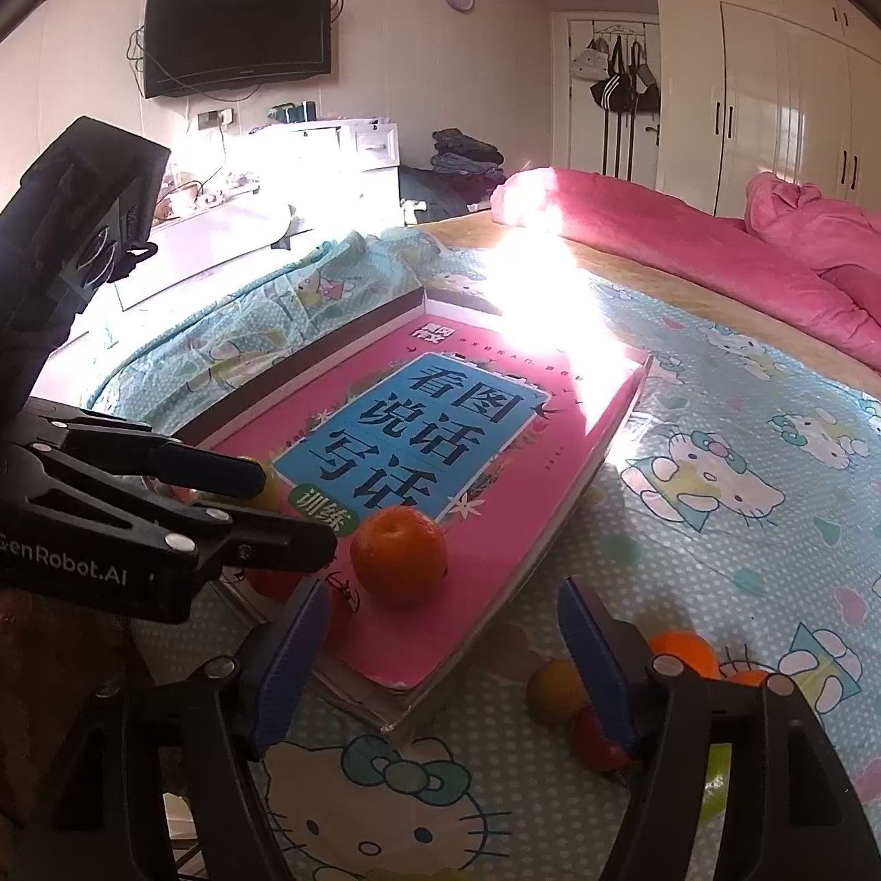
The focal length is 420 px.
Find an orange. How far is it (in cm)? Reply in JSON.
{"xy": [396, 551], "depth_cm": 16.2}
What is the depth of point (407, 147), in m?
1.640
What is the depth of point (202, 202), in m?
0.910
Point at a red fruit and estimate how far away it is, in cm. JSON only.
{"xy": [596, 753], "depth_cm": 12.4}
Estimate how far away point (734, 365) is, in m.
0.349
